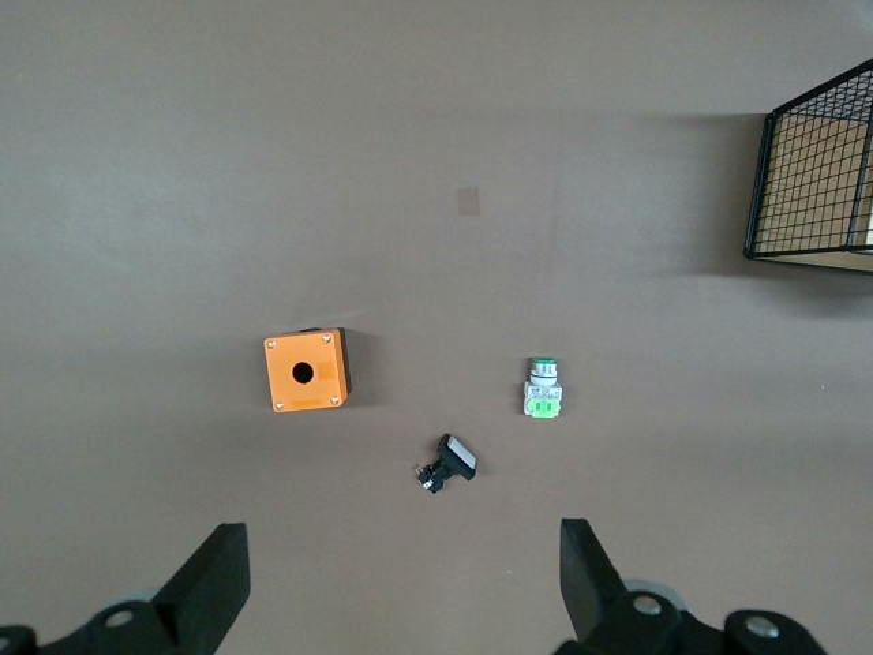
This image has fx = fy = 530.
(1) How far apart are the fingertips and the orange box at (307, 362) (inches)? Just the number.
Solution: 15.5
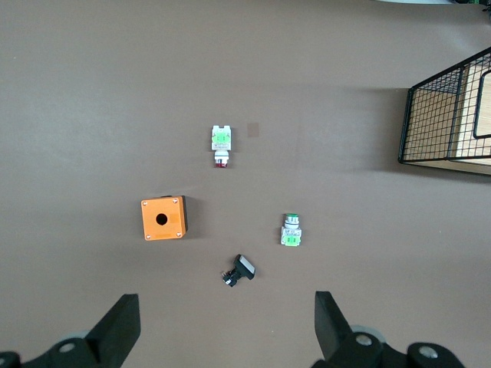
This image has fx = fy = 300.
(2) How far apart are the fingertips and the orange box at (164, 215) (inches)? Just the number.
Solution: 16.8
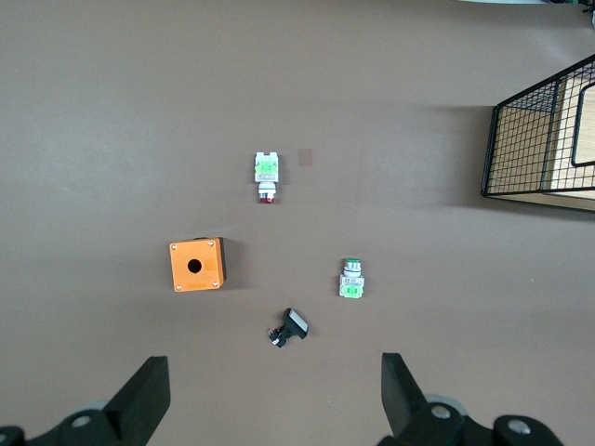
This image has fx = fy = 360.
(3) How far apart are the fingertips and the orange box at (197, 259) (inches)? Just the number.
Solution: 16.8
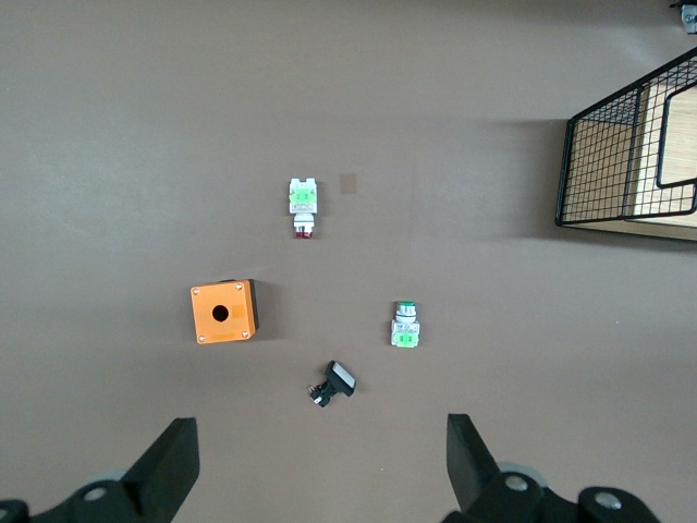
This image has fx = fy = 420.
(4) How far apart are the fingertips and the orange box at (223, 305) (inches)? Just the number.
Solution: 16.8
